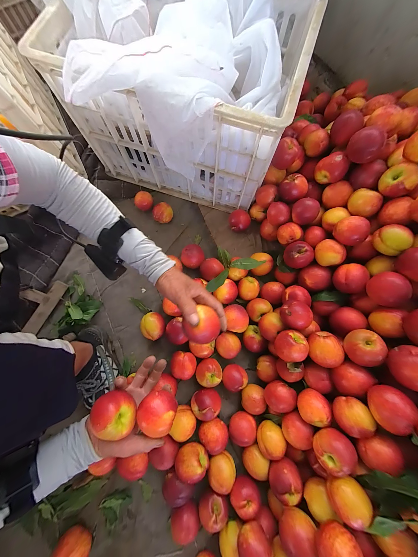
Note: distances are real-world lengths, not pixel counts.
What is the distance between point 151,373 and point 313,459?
1.173 ft

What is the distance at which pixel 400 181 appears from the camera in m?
0.367

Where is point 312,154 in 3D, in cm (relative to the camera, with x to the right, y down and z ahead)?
(26.2, -31.3, 48.2)

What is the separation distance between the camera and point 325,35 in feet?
2.431

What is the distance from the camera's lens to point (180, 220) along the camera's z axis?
0.594 m

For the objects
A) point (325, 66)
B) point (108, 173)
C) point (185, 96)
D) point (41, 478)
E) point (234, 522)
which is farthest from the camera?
point (325, 66)

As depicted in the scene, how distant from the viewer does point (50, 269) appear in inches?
21.03

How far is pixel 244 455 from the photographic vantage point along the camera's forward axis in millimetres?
414

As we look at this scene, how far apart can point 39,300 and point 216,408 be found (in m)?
0.522

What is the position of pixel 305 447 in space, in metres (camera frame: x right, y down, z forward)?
(0.182, 0.320, 0.361)

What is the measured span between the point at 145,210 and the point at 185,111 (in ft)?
1.053

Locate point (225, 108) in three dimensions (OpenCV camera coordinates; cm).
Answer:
(2.7, -28.8, 32.3)

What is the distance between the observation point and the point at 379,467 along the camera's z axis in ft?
0.993

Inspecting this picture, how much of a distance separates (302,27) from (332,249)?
0.506 m

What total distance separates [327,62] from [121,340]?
128.9 cm

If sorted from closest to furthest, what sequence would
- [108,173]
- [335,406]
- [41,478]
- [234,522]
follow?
[41,478]
[335,406]
[234,522]
[108,173]

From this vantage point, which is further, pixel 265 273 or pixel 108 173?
pixel 108 173

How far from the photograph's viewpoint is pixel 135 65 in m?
0.299

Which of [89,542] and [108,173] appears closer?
[89,542]

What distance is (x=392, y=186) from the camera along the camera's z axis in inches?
14.98

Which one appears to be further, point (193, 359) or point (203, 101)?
point (193, 359)

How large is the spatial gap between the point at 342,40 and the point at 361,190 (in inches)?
30.26

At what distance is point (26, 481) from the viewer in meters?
0.234
